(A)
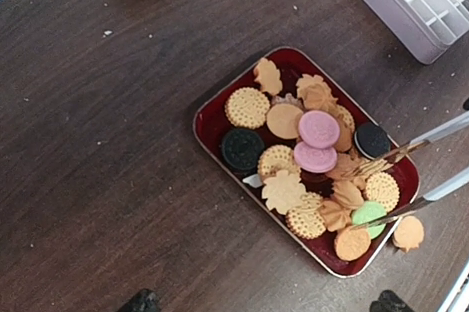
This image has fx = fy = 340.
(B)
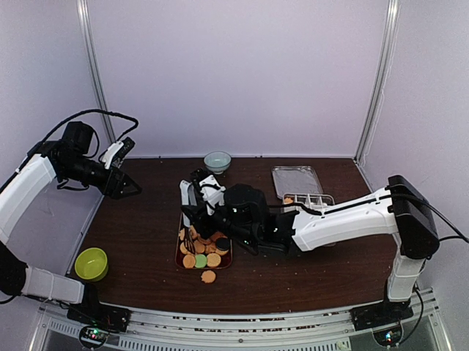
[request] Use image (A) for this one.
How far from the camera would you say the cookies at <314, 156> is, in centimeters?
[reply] 33.6 cm
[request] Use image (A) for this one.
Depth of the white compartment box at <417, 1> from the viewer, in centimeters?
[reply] 44.1 cm
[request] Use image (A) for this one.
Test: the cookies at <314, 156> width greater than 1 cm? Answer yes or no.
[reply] yes
